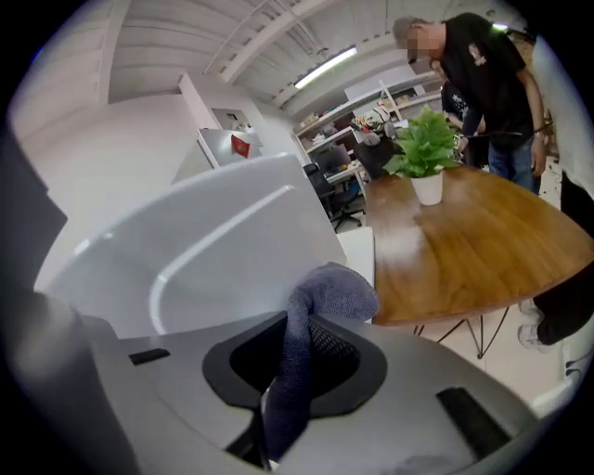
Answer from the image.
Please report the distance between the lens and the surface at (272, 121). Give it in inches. Looks like 86.3in.
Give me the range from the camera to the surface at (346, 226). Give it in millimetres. The depth is 2208mm.
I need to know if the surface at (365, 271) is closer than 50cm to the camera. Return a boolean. True
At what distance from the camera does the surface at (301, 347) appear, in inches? Estimated at 3.5in.
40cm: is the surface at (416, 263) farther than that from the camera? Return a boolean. False
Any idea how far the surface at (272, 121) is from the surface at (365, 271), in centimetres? It comes to 307.7cm.
